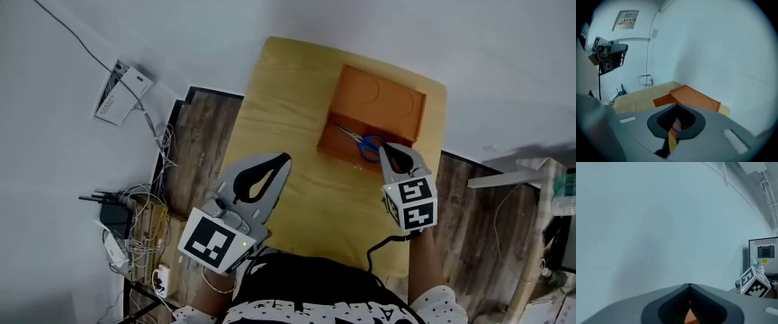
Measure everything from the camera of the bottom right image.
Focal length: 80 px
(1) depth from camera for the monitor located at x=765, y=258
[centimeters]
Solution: 65.6 centimeters
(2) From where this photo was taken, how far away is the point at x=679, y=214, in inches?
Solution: 22.1 inches
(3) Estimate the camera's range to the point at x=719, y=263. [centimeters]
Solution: 71.1 centimeters
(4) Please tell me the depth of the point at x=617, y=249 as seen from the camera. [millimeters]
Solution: 379 millimeters
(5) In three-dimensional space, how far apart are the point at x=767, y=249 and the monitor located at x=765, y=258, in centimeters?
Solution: 10.8 centimeters
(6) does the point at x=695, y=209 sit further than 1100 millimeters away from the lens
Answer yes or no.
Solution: no
